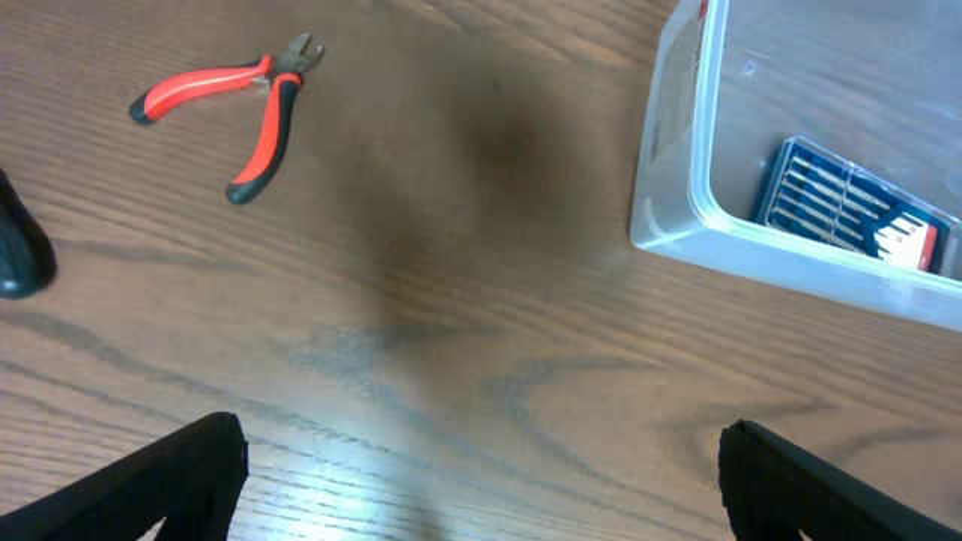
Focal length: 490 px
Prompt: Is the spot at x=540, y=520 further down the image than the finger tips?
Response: Yes.

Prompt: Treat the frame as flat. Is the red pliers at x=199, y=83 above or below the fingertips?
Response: In the frame, the red pliers at x=199, y=83 is above the fingertips.

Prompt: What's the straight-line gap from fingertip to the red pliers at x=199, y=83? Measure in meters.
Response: I estimate 0.279 meters.

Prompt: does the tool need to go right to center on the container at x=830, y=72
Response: yes

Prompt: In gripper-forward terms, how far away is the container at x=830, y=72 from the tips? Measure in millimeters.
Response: About 304 millimeters along the axis.

